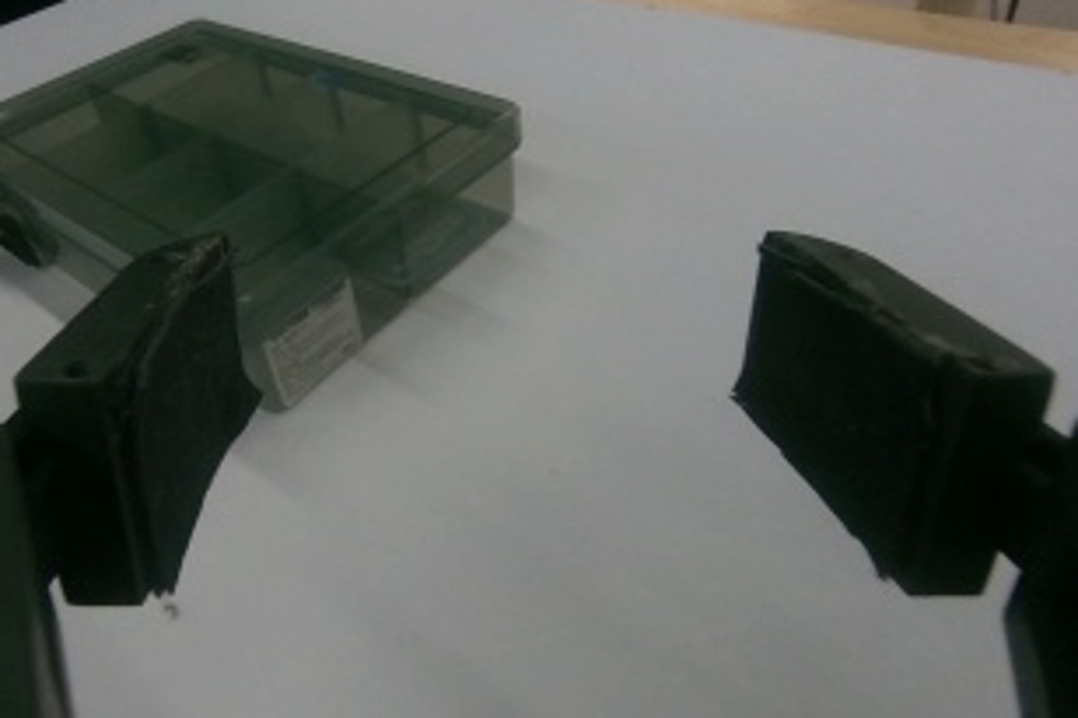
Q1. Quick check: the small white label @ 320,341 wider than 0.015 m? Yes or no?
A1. Yes

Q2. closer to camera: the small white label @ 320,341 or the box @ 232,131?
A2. The small white label

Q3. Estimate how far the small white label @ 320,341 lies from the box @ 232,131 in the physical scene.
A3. 10.6 cm

